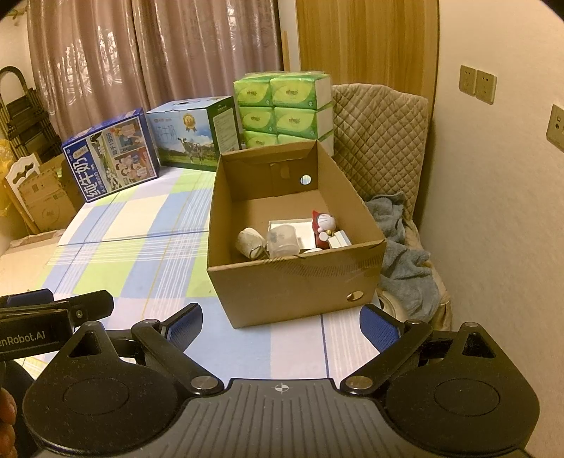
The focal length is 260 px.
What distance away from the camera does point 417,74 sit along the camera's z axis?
687mm

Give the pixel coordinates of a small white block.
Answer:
[340, 239]

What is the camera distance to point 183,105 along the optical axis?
0.665m

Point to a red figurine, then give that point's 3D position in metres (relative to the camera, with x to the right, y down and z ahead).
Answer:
[322,227], at (0.069, -0.029, 0.456)

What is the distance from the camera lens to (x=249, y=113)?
0.690 metres

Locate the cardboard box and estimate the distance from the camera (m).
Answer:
[296,284], 0.314 m

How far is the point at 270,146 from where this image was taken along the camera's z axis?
1.719ft

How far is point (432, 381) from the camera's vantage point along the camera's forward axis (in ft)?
0.170

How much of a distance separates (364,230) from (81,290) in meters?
0.563

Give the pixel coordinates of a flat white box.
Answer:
(300,225)

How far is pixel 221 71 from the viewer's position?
132.4cm

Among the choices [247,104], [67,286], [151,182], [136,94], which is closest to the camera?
[67,286]

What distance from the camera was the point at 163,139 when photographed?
2.386ft

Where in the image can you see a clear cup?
(282, 241)

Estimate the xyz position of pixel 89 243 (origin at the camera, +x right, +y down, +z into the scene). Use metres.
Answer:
(-0.501, 0.000, 0.550)

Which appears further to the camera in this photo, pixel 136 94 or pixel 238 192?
pixel 136 94

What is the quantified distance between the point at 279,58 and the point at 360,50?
82.2 cm

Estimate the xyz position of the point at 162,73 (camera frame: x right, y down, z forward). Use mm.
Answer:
(-741, -1050, 1252)

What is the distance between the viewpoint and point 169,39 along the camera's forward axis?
1117 millimetres

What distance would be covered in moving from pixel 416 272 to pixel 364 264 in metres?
0.558

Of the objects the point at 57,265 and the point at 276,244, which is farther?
the point at 57,265

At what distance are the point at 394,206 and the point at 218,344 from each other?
80.8 centimetres
